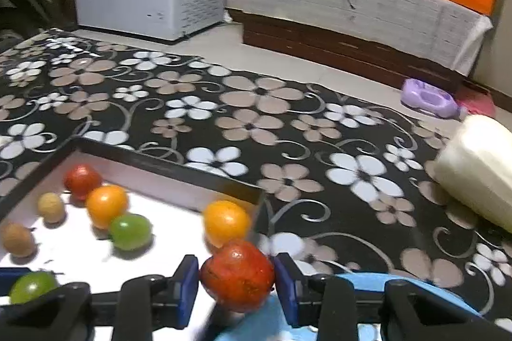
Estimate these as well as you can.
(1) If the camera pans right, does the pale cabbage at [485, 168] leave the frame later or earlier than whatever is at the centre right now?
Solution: later
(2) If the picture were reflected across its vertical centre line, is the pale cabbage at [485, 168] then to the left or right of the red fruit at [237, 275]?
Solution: left
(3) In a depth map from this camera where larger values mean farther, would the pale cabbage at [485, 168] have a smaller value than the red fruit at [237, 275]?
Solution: no
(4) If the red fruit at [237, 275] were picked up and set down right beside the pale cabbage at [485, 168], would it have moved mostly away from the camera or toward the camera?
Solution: away from the camera
